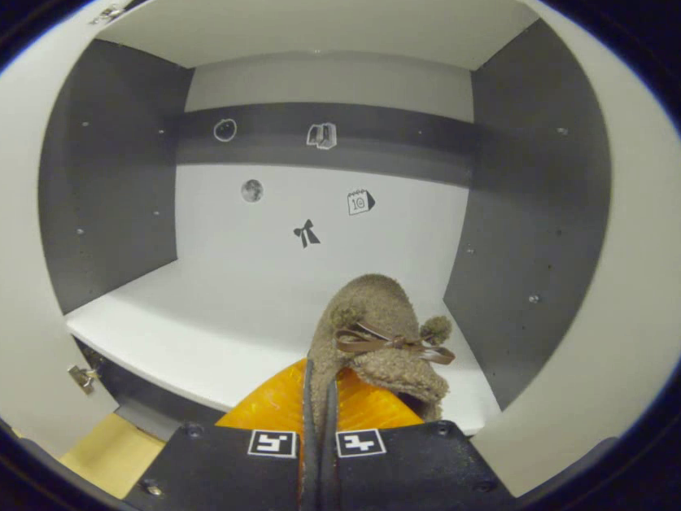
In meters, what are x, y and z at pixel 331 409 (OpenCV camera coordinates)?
(-0.002, 0.070, 0.088)

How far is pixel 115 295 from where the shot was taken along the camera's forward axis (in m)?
0.257

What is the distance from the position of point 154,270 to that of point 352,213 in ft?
1.138

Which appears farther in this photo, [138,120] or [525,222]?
[138,120]

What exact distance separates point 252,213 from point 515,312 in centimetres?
37.8

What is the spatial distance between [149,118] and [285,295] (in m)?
0.383

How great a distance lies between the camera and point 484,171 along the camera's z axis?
11.17 inches

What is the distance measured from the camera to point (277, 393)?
3.91 inches

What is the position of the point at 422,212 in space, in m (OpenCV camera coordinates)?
(0.120, -0.070, 0.360)

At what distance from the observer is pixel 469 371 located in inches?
8.70

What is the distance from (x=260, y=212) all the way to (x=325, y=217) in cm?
10.1

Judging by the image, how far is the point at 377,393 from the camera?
10.4 cm

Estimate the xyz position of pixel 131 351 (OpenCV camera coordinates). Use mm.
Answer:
(-197, 106, 172)

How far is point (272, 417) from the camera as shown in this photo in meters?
0.080

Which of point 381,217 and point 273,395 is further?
point 381,217

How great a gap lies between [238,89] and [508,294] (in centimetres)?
48.6

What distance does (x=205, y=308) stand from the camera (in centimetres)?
28.8

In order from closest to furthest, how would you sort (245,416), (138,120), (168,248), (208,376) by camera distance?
1. (245,416)
2. (208,376)
3. (138,120)
4. (168,248)

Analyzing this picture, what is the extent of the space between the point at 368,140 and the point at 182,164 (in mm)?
314

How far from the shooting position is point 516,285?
199 millimetres

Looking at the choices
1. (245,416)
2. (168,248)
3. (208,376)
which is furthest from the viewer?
(168,248)

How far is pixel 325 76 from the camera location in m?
0.304

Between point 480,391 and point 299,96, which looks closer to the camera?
point 480,391
